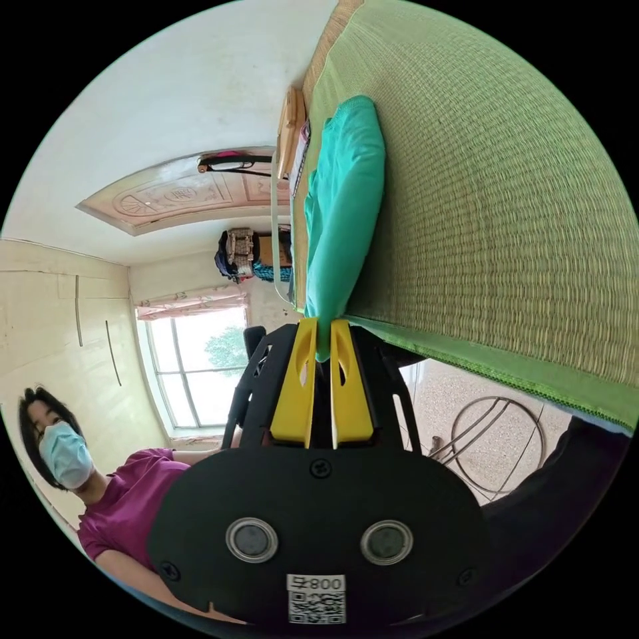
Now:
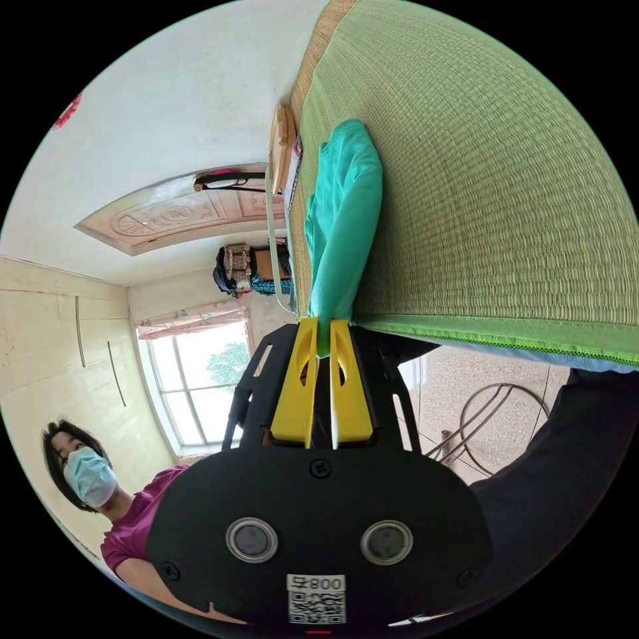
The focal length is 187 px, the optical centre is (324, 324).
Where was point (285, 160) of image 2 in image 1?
[292, 144]
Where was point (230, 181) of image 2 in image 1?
[236, 163]
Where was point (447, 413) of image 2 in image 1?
[440, 419]
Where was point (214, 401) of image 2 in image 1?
[210, 384]
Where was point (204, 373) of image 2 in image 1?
[201, 355]
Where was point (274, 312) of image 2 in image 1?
[274, 299]
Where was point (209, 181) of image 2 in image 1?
[214, 163]
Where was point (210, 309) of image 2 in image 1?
[210, 293]
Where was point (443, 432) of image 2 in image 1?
[434, 438]
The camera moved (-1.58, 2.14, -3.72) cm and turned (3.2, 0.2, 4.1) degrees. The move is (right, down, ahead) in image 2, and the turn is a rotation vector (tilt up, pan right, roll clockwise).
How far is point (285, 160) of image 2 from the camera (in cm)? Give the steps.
Same point in image 1: (292, 144)
Lens distortion: too large to triangulate
Estimated depth ≈ 65.8 cm
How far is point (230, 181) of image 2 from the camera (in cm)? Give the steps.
Same point in image 1: (236, 163)
Lens distortion: too large to triangulate
Estimated depth ≈ 106.7 cm
